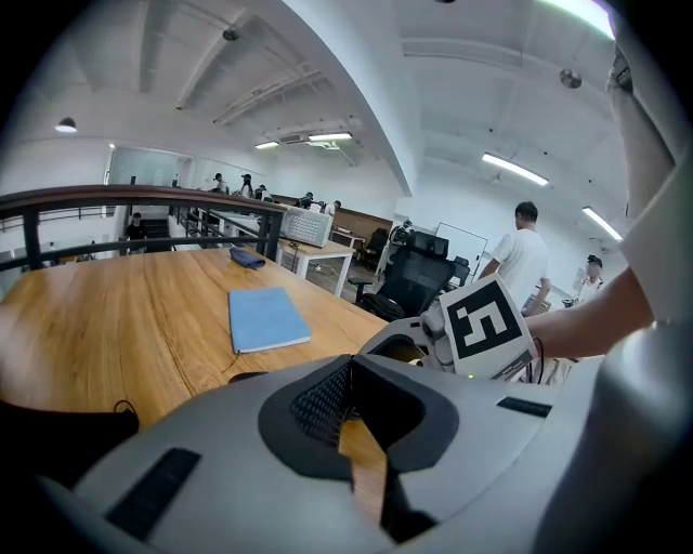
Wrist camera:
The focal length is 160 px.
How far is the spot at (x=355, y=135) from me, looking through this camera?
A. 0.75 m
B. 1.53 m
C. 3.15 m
C.

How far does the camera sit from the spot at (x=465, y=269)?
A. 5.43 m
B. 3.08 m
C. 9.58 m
B.

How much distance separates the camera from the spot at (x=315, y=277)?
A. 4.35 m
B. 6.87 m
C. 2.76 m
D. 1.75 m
C.

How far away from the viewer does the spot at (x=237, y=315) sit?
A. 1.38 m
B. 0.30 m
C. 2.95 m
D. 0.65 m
B.

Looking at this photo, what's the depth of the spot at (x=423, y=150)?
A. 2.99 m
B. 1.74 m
A.

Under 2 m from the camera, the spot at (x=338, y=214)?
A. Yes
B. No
B.

